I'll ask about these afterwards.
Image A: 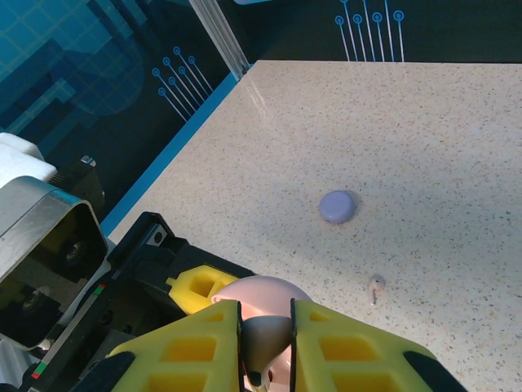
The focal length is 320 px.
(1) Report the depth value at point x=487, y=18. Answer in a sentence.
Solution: The camera is 44.9 cm from point x=487, y=18.
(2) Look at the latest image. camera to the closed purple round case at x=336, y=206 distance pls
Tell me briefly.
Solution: 43.8 cm.
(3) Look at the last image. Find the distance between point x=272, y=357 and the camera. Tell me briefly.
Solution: Somewhere near 8.3 cm.
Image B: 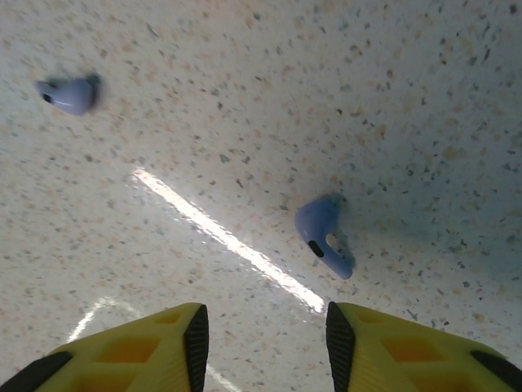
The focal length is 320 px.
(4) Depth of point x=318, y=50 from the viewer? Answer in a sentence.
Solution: It's about 11.4 cm away.
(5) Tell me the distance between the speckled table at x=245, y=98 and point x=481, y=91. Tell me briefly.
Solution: 8.1 cm
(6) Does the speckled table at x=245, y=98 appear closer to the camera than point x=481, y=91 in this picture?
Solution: Nope.
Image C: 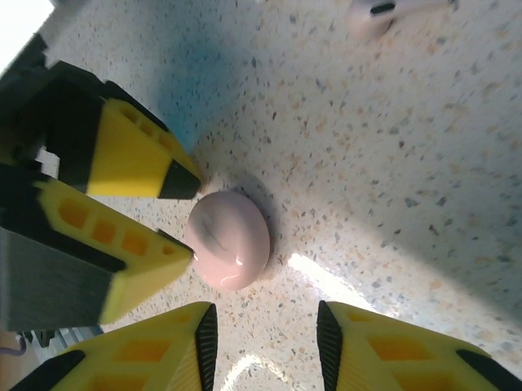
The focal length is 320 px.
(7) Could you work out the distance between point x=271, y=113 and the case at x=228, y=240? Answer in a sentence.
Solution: It comes to 6.3 cm.
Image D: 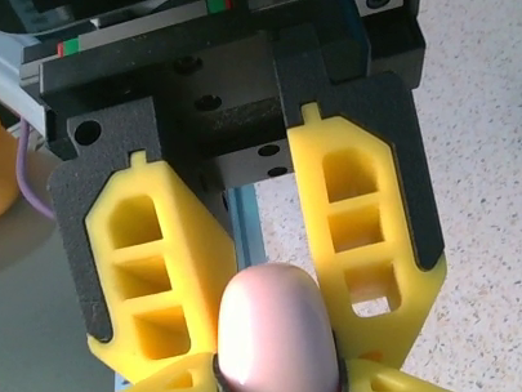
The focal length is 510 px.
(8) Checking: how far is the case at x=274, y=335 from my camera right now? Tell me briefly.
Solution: 7.9 cm from the camera.
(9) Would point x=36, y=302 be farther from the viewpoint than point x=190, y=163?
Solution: Yep.
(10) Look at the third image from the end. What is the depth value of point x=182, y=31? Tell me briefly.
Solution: Somewhere near 12.7 cm.
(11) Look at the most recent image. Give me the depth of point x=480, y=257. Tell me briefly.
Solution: Roughly 37.0 cm.
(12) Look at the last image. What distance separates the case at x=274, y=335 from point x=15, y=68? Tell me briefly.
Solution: About 38.0 cm apart.
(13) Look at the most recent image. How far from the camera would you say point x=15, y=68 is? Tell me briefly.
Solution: Close to 38.8 cm.
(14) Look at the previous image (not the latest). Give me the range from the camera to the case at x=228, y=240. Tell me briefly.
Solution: Approximately 14.8 cm.
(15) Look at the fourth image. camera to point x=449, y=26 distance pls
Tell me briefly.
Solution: Approximately 51.1 cm.
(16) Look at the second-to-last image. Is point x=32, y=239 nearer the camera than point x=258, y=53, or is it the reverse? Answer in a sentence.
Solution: Pretty sure it's point x=32, y=239.
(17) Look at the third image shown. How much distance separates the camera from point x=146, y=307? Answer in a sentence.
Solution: It's roughly 23.6 cm from the lens.
